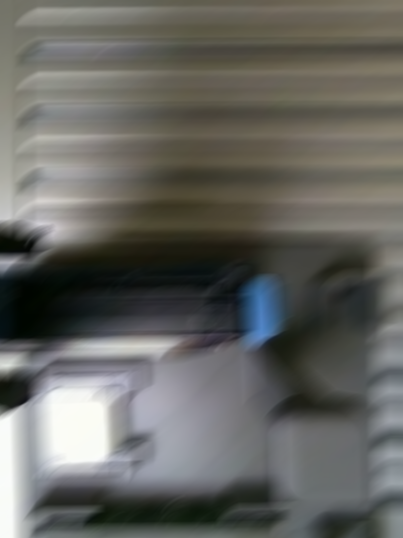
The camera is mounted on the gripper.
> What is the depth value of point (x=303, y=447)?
132 millimeters
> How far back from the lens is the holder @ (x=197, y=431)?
268 millimeters
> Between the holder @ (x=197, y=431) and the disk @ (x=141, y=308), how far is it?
169 millimeters
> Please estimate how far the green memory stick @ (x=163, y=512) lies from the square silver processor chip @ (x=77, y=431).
68 millimeters
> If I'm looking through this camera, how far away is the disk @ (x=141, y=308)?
123 millimeters
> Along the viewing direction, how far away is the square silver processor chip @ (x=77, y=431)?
252 millimeters
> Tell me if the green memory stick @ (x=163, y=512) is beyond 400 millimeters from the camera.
no
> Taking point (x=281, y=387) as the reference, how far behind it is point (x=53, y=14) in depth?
104 millimeters
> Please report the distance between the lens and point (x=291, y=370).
197 millimeters
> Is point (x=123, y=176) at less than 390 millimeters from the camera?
yes
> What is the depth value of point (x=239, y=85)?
280 millimeters
